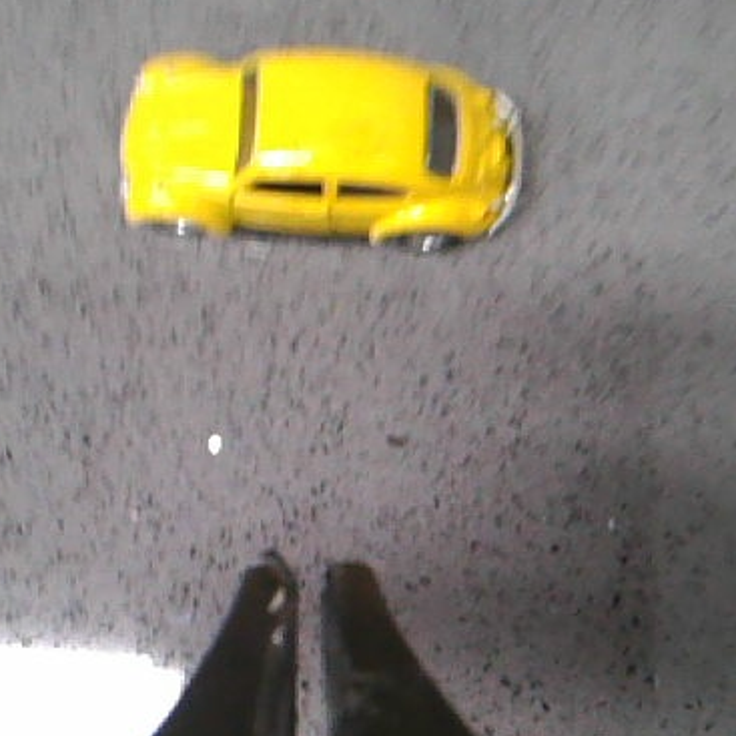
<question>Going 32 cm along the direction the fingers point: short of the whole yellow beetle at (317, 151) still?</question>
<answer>No.</answer>
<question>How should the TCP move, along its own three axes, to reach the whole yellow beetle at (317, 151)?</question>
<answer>Right 0.7 cm, up 3.6 cm, forward 15.1 cm.</answer>
